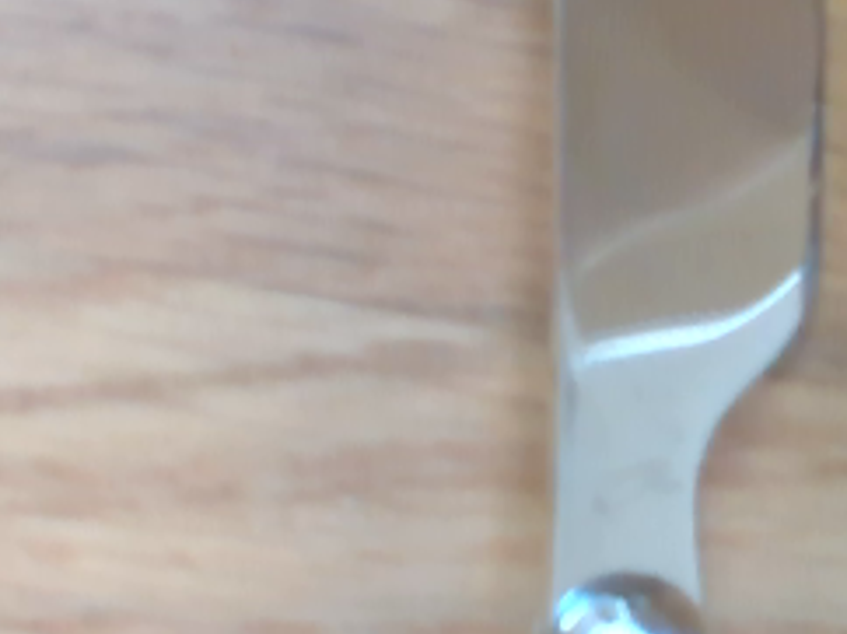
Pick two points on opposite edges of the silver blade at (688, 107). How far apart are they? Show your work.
True span ≈ 1.6 cm
Edge pixels: (563, 106), (818, 109)
Span in the image = √((818 - 563)² + (109 - 106)²) = 255 px
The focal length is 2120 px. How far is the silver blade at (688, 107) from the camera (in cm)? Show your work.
Depth = focal length · true span / span in the image = 2120 · 1.6 / 255 = 13.3 cm
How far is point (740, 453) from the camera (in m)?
0.136
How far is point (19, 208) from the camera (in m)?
0.138
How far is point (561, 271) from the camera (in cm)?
13.5
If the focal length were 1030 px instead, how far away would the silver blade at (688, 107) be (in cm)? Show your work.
Depth = focal length · true span / span in the image = 1030 · 1.6 / 255 = 6.5 cm
